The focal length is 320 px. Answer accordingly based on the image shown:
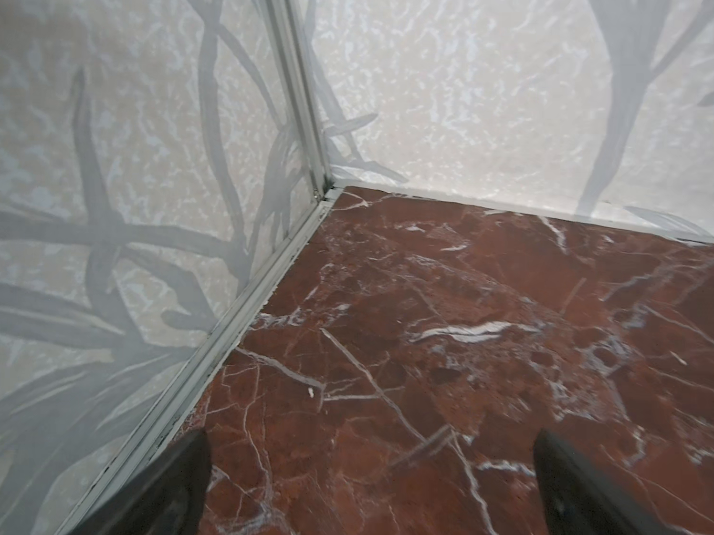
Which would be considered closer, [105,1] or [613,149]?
[105,1]

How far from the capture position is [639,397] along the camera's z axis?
25.0 centimetres

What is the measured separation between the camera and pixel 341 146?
503mm

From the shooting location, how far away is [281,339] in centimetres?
33.6

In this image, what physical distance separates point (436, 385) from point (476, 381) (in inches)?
1.38

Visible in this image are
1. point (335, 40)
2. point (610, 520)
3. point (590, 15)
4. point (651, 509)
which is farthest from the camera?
point (335, 40)

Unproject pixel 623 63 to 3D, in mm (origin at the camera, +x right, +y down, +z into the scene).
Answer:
(265, -189, 302)

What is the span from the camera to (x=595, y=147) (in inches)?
14.12

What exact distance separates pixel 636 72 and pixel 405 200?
274 millimetres

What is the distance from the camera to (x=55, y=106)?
0.246m

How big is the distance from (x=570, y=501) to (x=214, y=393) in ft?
0.991

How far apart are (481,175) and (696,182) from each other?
23.2 cm

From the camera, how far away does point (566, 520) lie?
0.258ft

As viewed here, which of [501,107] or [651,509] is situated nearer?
[651,509]

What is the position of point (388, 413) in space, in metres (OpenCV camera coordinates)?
(0.028, 0.116, 0.273)

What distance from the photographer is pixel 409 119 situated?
0.430 metres

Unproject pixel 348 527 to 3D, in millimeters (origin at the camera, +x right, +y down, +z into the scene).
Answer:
(-5, 172, 228)

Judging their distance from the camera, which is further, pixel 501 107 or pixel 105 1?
pixel 501 107

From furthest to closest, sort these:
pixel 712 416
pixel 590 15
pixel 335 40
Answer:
pixel 335 40 → pixel 590 15 → pixel 712 416

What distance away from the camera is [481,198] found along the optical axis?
461 mm

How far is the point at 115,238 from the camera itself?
298mm

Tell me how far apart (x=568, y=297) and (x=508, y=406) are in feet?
0.439

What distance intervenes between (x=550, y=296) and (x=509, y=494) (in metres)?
0.184
